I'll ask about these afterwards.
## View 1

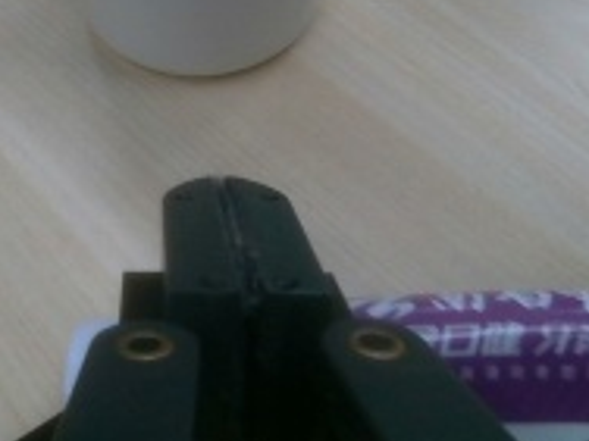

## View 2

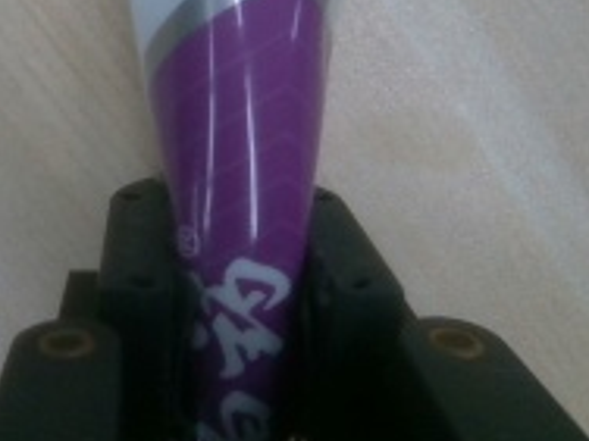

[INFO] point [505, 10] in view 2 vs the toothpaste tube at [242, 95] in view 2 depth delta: 1.6 inches
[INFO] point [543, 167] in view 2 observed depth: 4.9 inches
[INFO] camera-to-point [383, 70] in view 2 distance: 4.5 inches
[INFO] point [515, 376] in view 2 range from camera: 2.7 inches
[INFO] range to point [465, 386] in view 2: 2.6 inches
